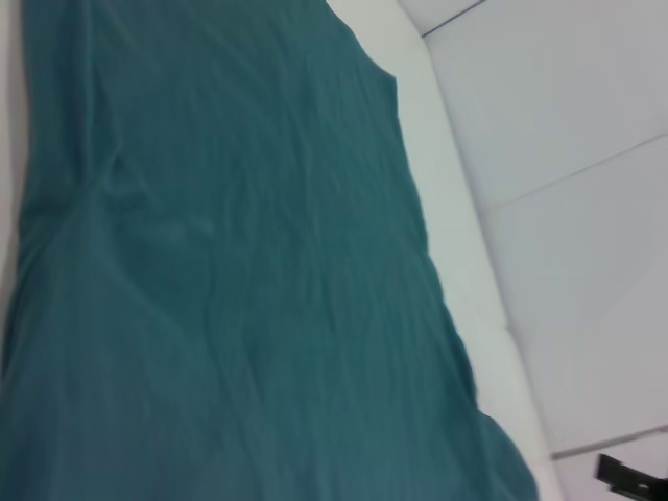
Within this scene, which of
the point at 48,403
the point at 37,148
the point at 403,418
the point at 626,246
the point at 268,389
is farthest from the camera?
the point at 626,246

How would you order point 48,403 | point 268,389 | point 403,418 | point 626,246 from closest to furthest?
point 48,403 → point 268,389 → point 403,418 → point 626,246

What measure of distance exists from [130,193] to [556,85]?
868 mm

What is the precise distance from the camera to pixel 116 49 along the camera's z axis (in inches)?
13.29

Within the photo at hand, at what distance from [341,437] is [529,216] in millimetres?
677

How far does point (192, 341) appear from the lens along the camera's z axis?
0.30 metres

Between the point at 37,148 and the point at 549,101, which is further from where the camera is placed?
the point at 549,101

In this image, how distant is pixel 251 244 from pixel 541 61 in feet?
2.69

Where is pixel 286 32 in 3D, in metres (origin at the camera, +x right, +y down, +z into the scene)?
(-0.036, -0.196, 0.565)

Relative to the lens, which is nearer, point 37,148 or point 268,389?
point 37,148

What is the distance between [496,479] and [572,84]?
2.230 feet

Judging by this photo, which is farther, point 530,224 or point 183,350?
point 530,224

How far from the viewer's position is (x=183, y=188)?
13.38 inches

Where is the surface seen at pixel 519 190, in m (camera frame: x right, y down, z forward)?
(0.298, -0.100, 0.992)

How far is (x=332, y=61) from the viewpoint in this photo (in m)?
0.65

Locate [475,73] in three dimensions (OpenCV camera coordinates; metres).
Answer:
(0.255, -0.312, 1.099)

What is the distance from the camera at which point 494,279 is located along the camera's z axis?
96.0 centimetres

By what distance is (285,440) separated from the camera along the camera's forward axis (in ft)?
1.09

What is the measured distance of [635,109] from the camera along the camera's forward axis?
915 mm

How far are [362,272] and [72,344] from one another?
0.996 feet

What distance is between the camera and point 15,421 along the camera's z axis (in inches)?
8.12

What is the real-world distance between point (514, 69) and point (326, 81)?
561 millimetres

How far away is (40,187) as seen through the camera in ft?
0.84
